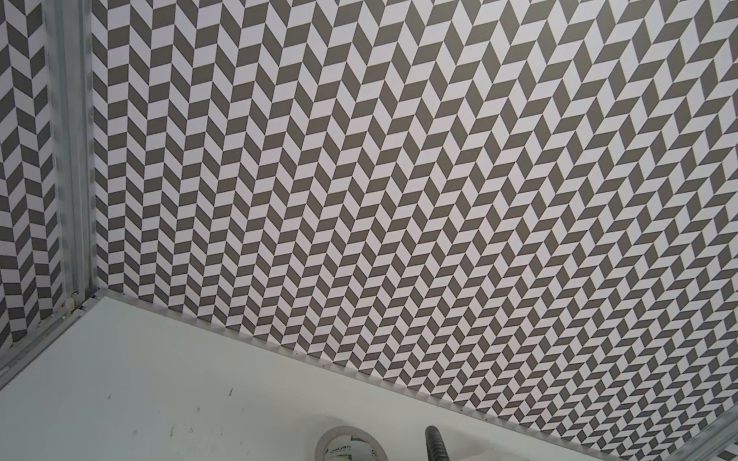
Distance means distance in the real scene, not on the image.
Quick check: how far is pixel x=12, y=412 from pixel x=180, y=52? Answer: ~43.9cm.
Estimate the distance from the camera to pixel x=118, y=353. Answer: ~51.6cm.
i need the depth for pixel x=425, y=139 Answer: ~51.1cm.
is pixel x=180, y=52 closer than 29cm to the camera Answer: No.
Distance of pixel x=118, y=353 relative to pixel x=714, y=70? Answer: ~84.5cm.
Could you estimate how far pixel x=12, y=412 is from the camera? Answer: ~40.6cm.
